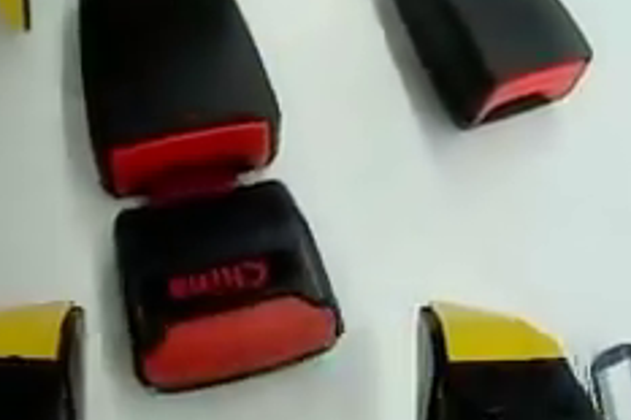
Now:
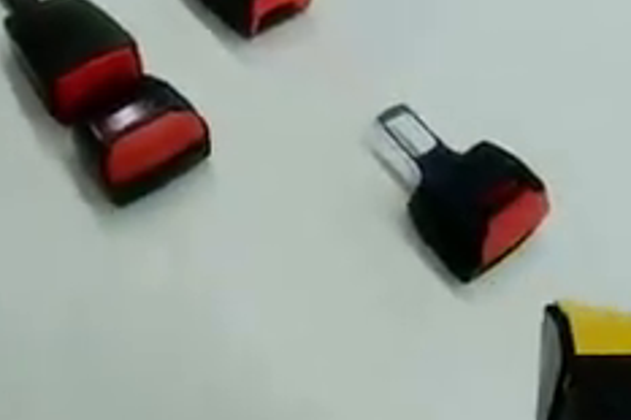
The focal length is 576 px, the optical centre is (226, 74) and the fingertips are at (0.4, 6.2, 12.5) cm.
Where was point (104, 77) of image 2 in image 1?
[200, 158]
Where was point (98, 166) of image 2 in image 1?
[136, 338]
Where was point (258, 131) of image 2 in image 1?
[419, 300]
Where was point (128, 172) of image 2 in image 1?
[180, 378]
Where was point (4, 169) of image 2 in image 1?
[9, 238]
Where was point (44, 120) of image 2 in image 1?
[87, 173]
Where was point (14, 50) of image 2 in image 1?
[76, 37]
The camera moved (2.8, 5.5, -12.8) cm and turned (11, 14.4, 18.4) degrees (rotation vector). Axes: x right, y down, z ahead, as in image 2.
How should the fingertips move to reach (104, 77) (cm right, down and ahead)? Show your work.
Same point in image 1: (200, 158)
Lens distortion: small
Corrected for the turn = (200, 158) rotated by (-11, -14.4, -18.4) degrees = (97, 309)
Disparity in y = 309 - 77 = 232 px
Pixels from centre = 309 - 74 = 235 px
Depth = (focal length * move down - pixels from centre * move ahead) / disparity = (576 * 5.5 - 235 * (-12.8)) / 232 = (3168 - (-3008)) / 232 = 6176 / 232 = 26.6 cm
Right of the camera = (x - centre x) * depth / focal length = (104 - 226) * 26.6 / 576 = -5.6 cm
Down from the camera = (y - centre y) * depth / focal length = (77 - 74) * 26.6 / 576 = 0.1 cm
Offset = (right, down, depth) - fingertips = (-5.6, 0.1, 26.6) - (0.4, 6.2, 12.5) = (-6.0, -6.1, 14.1) cm
Between the fingers? no
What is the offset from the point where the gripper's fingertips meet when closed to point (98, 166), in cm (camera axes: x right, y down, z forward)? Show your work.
Same point in image 1: (136, 338)
Lens distortion: large, but it mostly cancels out here
Corrected for the turn = (136, 338) rotated by (-11, -14.4, -18.4) degrees = (87, 551)
Disparity in y = 551 - 166 = 385 px
Pixels from centre = 551 - 74 = 477 px
Depth = (focal length * move down - pixels from centre * move ahead) / disparity = (576 * 5.5 - 477 * (-12.8)) / 385 = (3168 - (-6105.6)) / 385 = 9273.6 / 385 = 24.1 cm
Right of the camera: about -5.5 cm
Down from the camera: about 4.0 cm
Offset = (right, down, depth) - fingertips = (-5.5, 4.0, 24.1) - (0.4, 6.2, 12.5) = (-5.9, -2.2, 11.6) cm
Between the fingers? no
